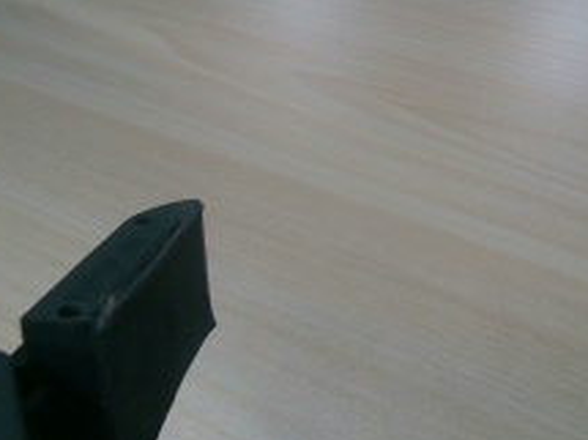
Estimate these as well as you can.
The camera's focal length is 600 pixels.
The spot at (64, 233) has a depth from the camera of 0.185 m.
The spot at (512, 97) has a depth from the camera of 0.237 m.
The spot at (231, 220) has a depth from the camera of 0.187 m.
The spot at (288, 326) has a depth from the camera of 0.156 m.
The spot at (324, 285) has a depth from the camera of 0.166 m.
